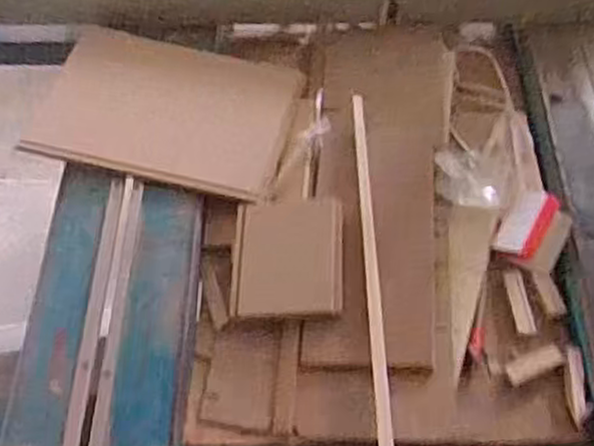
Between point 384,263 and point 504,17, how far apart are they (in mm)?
366

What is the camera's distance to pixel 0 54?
1.032 metres

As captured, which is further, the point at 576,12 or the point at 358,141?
the point at 576,12

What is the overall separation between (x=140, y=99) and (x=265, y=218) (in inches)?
9.18

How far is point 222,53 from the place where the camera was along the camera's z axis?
3.115ft

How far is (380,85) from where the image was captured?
0.839 meters

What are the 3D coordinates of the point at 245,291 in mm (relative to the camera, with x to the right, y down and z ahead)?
(-50, 67, 719)

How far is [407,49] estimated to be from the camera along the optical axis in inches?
34.05

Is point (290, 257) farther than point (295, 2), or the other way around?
point (295, 2)

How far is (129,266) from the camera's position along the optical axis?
0.718 meters

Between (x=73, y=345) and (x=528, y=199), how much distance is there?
460mm

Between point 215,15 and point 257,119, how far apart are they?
0.628 ft

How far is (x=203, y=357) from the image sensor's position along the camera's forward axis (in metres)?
0.694

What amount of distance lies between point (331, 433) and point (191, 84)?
460 millimetres

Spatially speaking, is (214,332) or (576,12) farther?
(576,12)

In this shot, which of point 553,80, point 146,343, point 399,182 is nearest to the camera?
point 146,343

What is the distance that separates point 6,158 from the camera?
200.3 cm

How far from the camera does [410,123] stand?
0.799m

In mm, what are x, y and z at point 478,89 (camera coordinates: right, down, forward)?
(209, -153, 854)

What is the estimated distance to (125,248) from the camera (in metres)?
0.731

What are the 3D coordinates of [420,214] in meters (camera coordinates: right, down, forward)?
(0.125, -0.008, 0.743)

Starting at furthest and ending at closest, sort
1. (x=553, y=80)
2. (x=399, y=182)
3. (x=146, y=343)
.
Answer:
1. (x=553, y=80)
2. (x=399, y=182)
3. (x=146, y=343)

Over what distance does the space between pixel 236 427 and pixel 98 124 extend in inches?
15.10
